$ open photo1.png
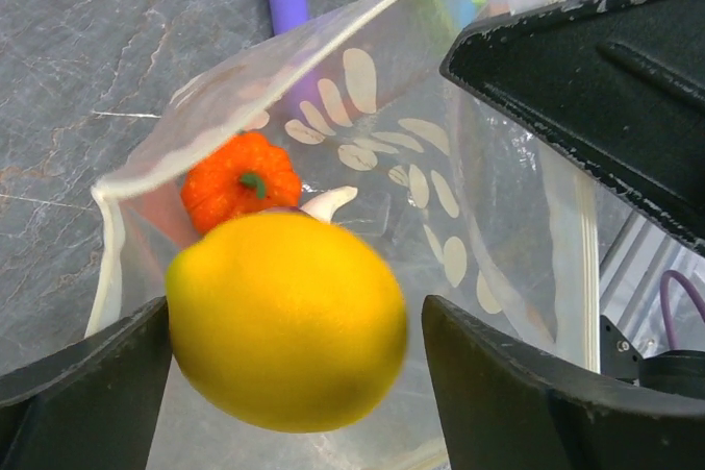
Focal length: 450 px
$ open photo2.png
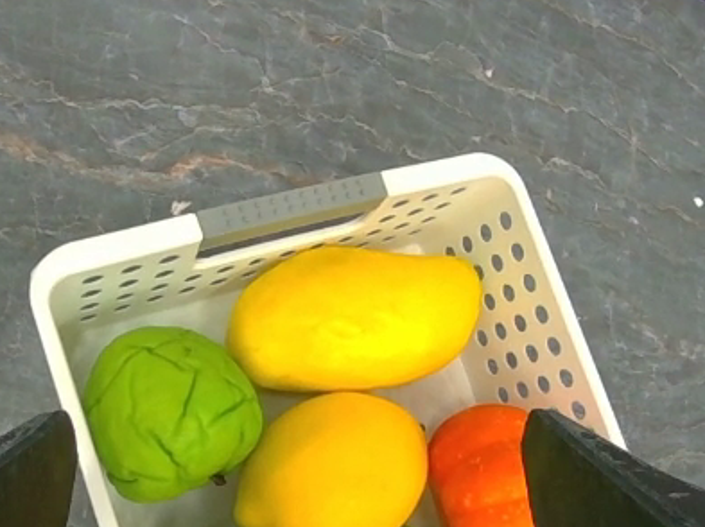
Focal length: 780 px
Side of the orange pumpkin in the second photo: right.
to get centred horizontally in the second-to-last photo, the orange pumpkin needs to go right.
